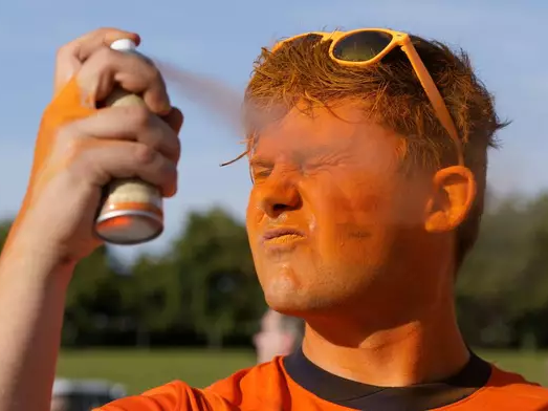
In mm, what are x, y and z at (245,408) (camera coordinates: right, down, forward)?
(-66, 476, 2407)

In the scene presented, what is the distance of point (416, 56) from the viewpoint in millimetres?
2484

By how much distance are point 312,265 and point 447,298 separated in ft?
1.53

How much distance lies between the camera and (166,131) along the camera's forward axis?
1.62 meters

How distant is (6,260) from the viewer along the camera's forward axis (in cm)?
172

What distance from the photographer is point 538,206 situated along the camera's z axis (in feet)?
7.69

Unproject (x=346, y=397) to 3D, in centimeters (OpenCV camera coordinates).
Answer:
(17, 45, 239)

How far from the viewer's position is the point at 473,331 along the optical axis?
18.3 ft

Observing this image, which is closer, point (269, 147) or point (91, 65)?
point (91, 65)

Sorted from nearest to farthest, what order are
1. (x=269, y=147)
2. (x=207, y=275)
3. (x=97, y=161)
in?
(x=97, y=161) → (x=269, y=147) → (x=207, y=275)

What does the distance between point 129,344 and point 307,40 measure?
73.1m

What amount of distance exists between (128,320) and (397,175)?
74.6 meters

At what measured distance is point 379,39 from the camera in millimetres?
2503

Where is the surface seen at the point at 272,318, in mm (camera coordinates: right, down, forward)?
(-7, 743, 6759)

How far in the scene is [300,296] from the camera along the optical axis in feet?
7.48

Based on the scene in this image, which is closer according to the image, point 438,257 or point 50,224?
point 50,224

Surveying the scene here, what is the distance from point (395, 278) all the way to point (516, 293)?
0.43m

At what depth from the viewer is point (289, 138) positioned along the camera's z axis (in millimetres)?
2443

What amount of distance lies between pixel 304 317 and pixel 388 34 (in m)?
0.72

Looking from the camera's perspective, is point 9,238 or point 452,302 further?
point 452,302

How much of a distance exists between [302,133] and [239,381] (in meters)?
0.63

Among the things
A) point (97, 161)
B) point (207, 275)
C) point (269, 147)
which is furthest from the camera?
point (207, 275)

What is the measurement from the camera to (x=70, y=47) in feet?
6.02
